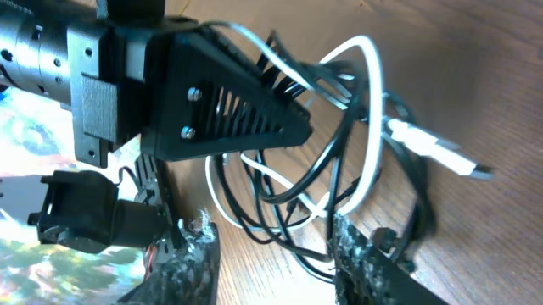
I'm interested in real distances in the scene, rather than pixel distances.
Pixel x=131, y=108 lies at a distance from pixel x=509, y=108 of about 25 centimeters.
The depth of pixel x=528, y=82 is 20 centimeters.
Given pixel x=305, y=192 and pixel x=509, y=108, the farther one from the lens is pixel x=305, y=192.
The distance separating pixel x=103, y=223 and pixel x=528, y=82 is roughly 43 centimeters.
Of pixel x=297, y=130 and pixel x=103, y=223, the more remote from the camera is pixel x=103, y=223.
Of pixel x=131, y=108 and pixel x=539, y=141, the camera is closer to pixel x=131, y=108.
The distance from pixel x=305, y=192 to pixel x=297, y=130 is 15 centimeters.
